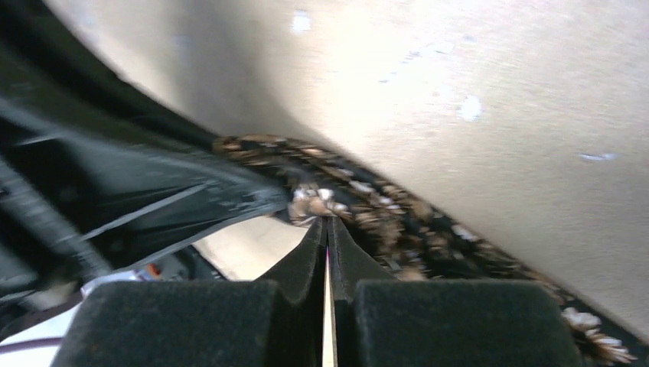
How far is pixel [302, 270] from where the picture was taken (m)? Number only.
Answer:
0.086
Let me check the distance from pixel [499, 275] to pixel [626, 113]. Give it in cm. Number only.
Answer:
6.4
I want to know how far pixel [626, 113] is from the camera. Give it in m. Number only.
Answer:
0.083
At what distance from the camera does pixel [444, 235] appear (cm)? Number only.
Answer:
12.8
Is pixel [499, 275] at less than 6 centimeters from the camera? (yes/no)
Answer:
No
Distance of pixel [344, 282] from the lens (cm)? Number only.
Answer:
7.6
